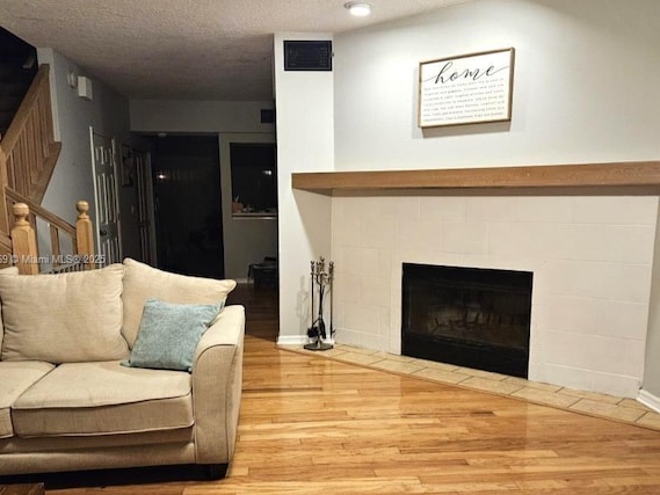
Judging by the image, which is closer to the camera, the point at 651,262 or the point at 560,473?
the point at 560,473

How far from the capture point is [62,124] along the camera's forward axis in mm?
4488

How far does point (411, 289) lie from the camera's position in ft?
12.7

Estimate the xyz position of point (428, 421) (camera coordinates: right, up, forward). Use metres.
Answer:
(0.56, -1.00, 2.76)

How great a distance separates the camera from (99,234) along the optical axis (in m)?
5.31

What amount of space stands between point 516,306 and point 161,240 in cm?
616

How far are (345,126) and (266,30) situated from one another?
972 mm

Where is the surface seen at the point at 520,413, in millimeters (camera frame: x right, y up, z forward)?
(1125, -981, 2856)

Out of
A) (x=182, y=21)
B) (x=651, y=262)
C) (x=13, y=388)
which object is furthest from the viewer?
(x=182, y=21)

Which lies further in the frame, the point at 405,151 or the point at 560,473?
the point at 405,151

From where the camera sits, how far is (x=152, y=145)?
777cm

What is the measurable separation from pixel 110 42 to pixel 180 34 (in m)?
0.69

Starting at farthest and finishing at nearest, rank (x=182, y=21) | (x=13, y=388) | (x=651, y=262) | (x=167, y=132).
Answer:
(x=167, y=132), (x=182, y=21), (x=651, y=262), (x=13, y=388)

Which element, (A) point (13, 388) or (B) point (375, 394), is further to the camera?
(B) point (375, 394)

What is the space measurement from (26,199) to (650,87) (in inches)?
164

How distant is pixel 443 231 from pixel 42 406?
108 inches

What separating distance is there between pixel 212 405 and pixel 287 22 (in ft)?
9.40

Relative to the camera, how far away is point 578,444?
8.18 ft

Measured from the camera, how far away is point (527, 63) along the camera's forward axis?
318 cm

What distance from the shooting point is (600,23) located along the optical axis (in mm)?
2937

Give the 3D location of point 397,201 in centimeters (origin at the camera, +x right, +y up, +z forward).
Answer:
(53, 36, 384)

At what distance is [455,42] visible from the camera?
3419mm

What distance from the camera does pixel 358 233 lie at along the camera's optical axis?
4053mm
